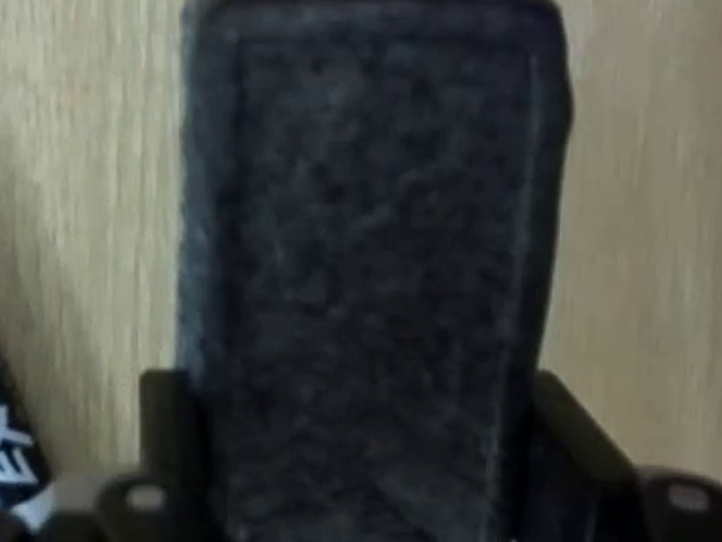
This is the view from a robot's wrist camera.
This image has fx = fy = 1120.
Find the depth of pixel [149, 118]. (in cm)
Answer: 23.4 cm
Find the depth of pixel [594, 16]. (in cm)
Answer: 22.7 cm
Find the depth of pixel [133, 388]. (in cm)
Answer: 24.7 cm
